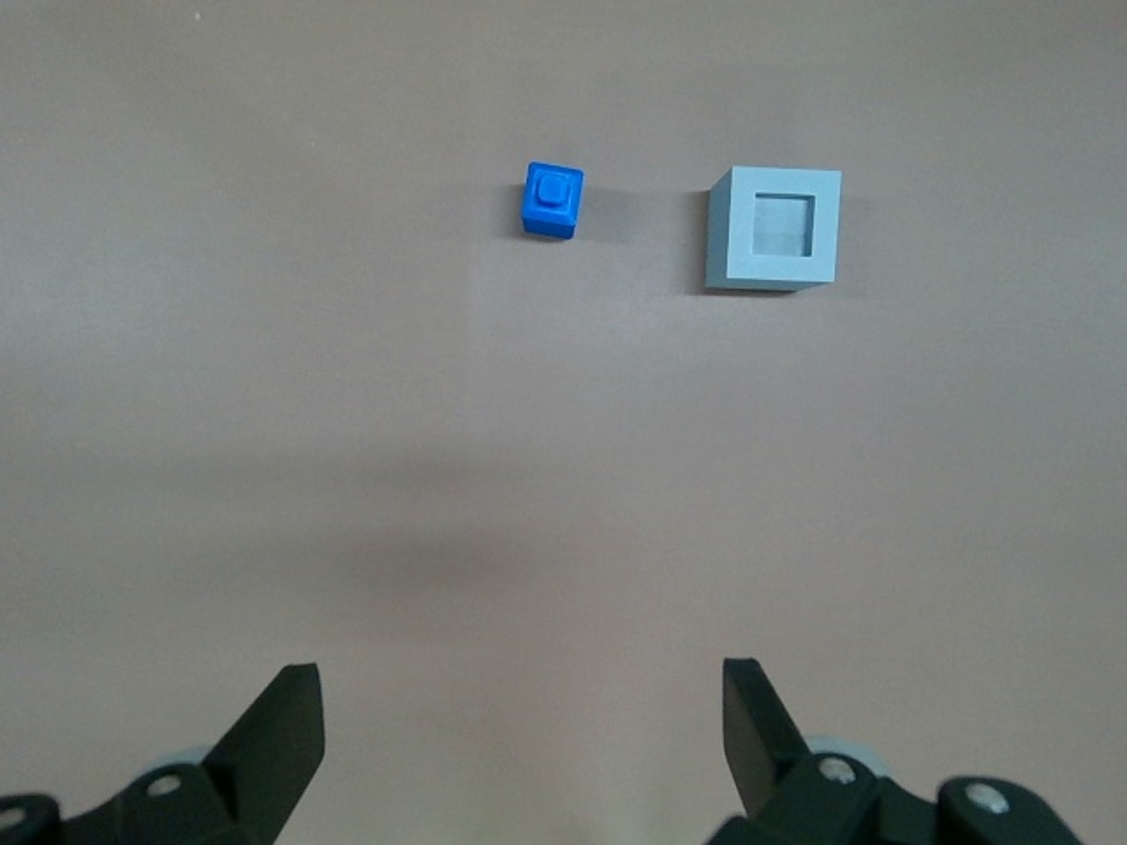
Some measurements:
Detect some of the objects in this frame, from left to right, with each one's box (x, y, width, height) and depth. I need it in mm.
small blue block: [521, 162, 62, 77], 556 mm
light blue square block: [706, 167, 136, 123], 566 mm

